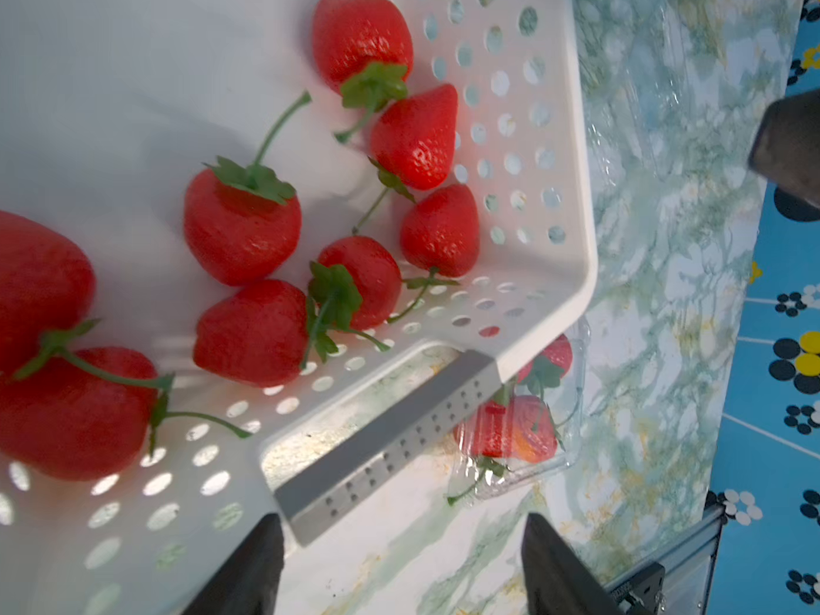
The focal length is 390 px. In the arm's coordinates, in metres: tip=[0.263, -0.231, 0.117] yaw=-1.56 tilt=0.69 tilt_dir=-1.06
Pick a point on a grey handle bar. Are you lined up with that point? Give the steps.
Grey handle bar: pixel (387, 433)
Where the gripper would land if lowered straight down: (351, 492)
Offset right in the picture ~ 0.015 m
Offset up in the picture ~ 0.011 m
Picture right, in the arm's axes = (cos(yaw), sin(yaw)) = (cos(-1.56), sin(-1.56)) = (0.011, -1.000)
Picture up, in the arm's axes = (-sin(yaw), cos(yaw)) = (1.000, 0.011)
Move = offset right * picture right + offset up * picture up = 0.015 * (0.011, -1.000) + 0.011 * (1.000, 0.011) = (0.011, -0.015) m
Goal = tip + move = (0.263, -0.231) + (0.011, -0.015) = (0.274, -0.246) m
Distance to move = sqrt(0.011**2 + (-0.015)**2) = 0.019 m
Lined up (within 0.02 m)? 0.019 < 0.02, so yes
